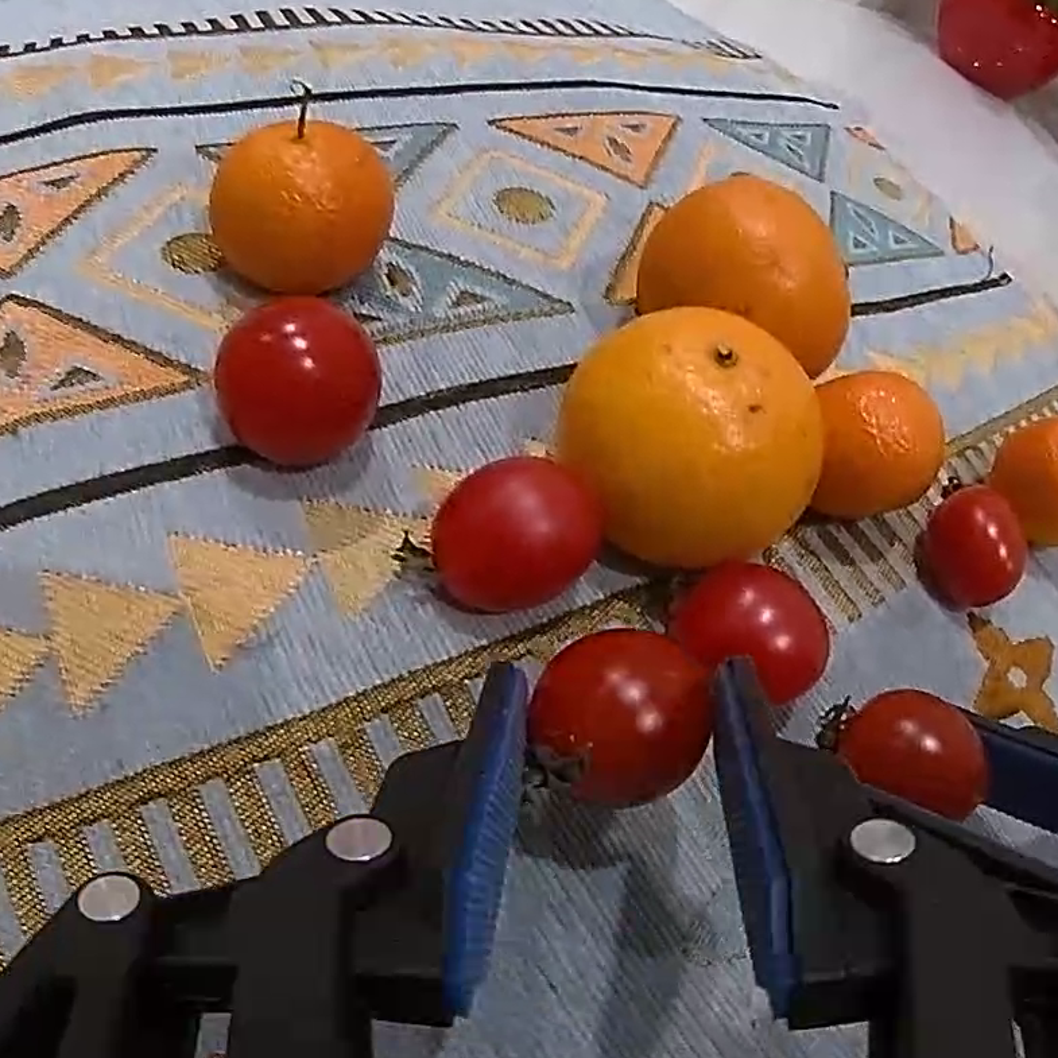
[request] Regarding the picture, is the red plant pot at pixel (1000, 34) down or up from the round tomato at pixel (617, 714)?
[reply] up
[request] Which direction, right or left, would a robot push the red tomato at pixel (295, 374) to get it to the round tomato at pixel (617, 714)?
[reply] right
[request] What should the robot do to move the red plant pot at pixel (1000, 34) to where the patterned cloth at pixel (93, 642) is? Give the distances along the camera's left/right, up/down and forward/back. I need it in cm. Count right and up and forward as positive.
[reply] [-45.7, -45.1, -52.3]
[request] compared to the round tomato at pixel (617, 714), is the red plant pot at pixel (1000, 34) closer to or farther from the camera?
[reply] farther
